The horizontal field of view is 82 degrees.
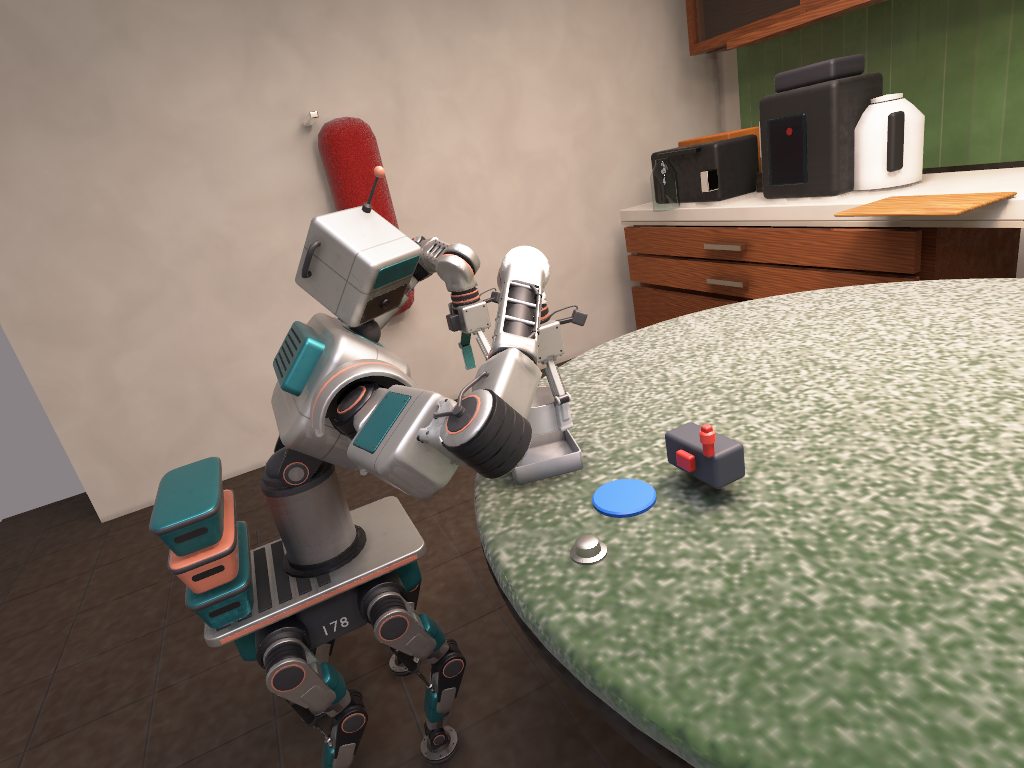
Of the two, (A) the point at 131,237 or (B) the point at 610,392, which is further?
(A) the point at 131,237

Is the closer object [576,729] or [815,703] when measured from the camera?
[815,703]

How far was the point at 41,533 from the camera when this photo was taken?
312.9cm

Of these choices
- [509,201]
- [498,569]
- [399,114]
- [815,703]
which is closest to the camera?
[815,703]

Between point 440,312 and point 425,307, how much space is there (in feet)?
0.328

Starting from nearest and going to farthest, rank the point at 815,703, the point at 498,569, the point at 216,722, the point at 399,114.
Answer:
the point at 815,703, the point at 498,569, the point at 216,722, the point at 399,114

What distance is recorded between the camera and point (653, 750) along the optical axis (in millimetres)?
621

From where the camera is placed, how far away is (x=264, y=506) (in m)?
2.921

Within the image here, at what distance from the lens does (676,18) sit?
381.5 centimetres

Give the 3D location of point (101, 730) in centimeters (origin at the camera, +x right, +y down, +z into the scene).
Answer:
(-122.4, 103.3, 177.1)

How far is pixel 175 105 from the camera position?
2814 millimetres

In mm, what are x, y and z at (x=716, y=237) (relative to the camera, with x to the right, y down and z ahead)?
(1013, -726, 2941)

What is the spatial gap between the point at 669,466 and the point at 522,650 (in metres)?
0.979

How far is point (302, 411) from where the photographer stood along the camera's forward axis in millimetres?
1122

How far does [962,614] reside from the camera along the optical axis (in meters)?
0.643

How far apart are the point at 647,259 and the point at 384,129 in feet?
5.408

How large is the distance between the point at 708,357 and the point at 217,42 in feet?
9.162

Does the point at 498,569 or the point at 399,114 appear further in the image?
the point at 399,114

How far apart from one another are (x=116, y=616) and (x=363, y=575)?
163.5 cm

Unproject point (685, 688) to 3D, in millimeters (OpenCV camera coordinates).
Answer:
(182, 320, 624)

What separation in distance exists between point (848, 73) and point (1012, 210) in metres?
0.947

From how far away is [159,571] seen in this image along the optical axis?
2.546 m

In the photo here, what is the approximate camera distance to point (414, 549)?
1351 millimetres
